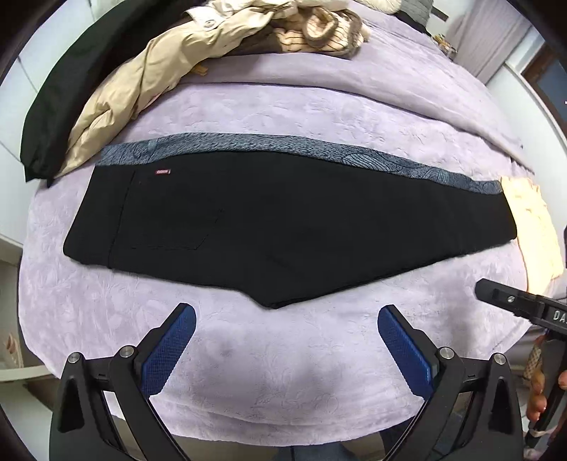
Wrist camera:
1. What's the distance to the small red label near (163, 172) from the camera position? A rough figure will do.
24 centimeters
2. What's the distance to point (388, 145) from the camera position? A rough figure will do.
32 centimeters
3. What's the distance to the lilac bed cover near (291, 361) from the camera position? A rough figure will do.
21 centimeters
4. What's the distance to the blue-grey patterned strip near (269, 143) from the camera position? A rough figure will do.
27 centimeters
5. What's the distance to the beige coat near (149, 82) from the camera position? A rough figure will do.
23 centimeters
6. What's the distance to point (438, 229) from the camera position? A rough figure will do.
27 centimeters
